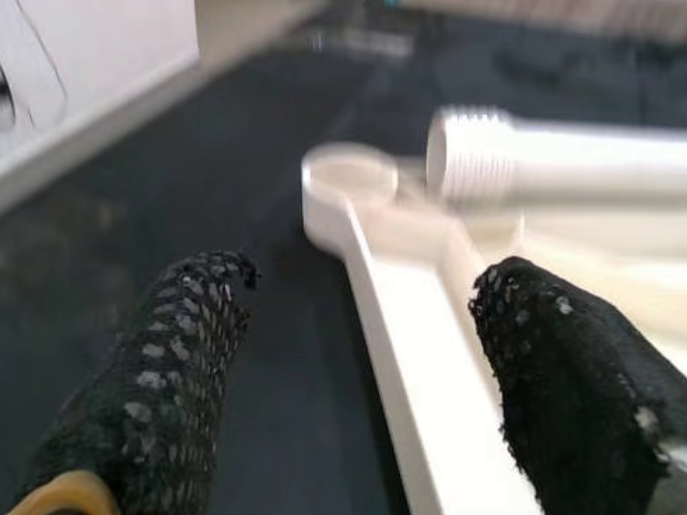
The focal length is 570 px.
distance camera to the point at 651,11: 891 mm
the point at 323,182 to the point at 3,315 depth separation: 82 mm
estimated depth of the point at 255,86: 496 mm
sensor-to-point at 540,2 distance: 926 mm
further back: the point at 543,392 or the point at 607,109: the point at 607,109
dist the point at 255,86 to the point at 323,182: 204 mm
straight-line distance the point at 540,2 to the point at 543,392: 998 mm
